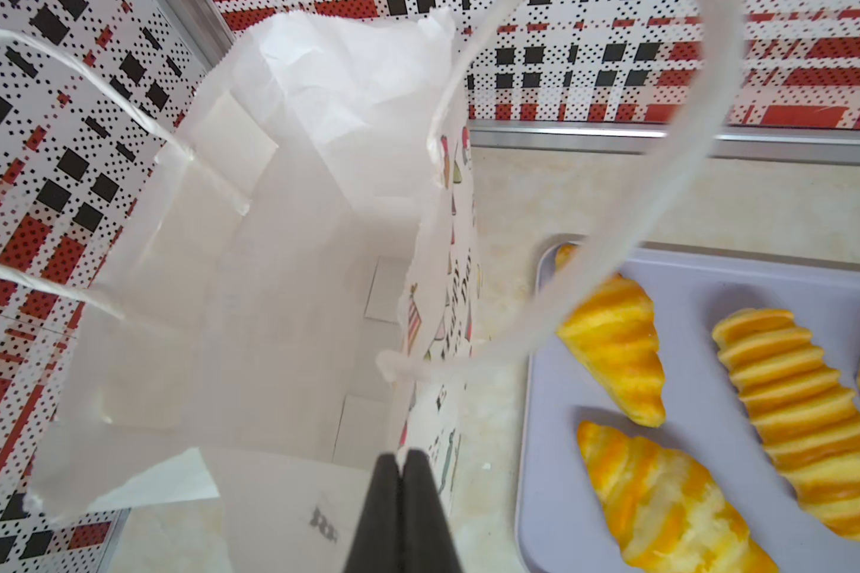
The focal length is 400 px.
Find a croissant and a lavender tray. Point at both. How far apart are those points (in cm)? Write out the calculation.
Croissant: pixel (678, 531), depth ≈ 25.5 cm
Lavender tray: pixel (852, 306), depth ≈ 33.0 cm
Difference in the image plane ≈ 23.3 cm
Depth difference = 33.0 - 25.5 = 7.5 cm
Straight-line distance = √(difference in the image plane² + depth difference²) = √(23.3² + 7.5²) = 24.5 cm
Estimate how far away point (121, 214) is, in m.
0.402
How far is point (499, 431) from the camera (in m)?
0.344
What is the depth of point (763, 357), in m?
0.299
